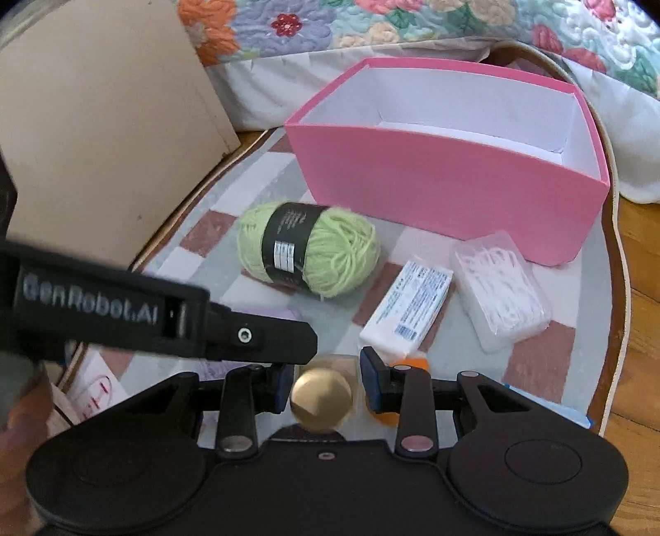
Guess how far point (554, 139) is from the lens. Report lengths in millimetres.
I'd say 284 millimetres.

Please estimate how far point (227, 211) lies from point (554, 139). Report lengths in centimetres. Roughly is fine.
About 44 centimetres.

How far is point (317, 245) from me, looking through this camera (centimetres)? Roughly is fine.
It's about 20 centimetres away.

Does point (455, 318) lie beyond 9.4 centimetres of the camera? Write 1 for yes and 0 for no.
1

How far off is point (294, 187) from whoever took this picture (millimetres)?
364 millimetres.

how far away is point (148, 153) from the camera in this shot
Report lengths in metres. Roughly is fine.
0.33 metres from the camera.

